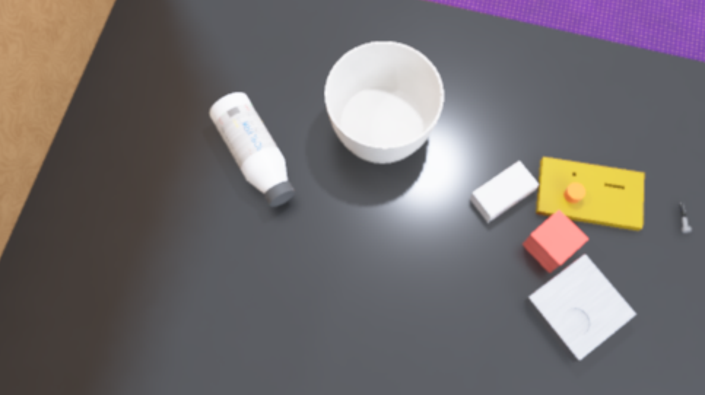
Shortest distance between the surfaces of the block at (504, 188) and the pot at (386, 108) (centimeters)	7.5
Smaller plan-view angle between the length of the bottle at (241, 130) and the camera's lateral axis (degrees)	59
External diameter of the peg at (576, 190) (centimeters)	1.9
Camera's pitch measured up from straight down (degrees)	18
